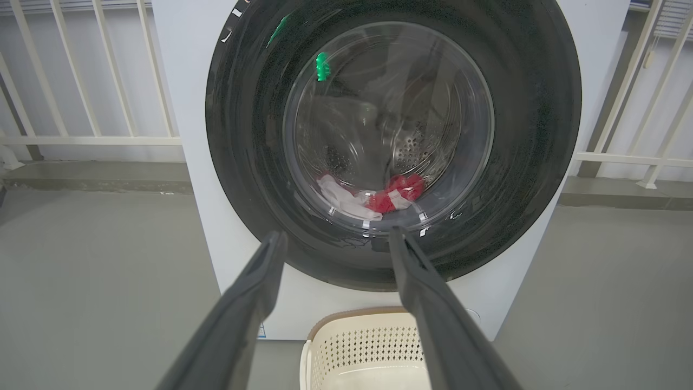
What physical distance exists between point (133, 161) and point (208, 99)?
1204 millimetres

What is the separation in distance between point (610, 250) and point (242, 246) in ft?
3.866

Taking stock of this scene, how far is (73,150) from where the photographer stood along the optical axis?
1164mm

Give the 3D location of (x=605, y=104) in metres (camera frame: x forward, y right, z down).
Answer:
(1.050, 1.089, -0.345)

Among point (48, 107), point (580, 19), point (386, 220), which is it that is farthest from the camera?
point (48, 107)

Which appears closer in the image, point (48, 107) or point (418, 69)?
point (418, 69)

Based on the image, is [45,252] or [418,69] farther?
[45,252]

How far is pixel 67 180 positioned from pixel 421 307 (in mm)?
1592

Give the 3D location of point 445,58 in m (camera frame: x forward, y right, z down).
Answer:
(0.337, 0.131, -0.165)

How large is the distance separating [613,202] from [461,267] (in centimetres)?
122.1

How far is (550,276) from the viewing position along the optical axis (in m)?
0.767

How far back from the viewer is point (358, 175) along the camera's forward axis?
0.474 metres

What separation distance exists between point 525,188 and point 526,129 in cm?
8.0

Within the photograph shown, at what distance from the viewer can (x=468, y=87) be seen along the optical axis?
0.354 m

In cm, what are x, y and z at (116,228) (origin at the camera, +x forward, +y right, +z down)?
(92.8, -80.8, 14.7)

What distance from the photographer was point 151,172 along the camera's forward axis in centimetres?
115.9

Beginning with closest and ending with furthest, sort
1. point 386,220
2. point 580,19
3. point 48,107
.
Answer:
point 580,19, point 386,220, point 48,107

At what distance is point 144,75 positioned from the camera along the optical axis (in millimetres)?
952

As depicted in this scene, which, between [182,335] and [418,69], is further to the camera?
[182,335]

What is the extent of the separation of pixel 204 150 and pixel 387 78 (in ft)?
0.908

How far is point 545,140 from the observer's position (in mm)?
322

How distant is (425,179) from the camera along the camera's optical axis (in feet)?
1.513

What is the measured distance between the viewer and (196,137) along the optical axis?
0.365 m
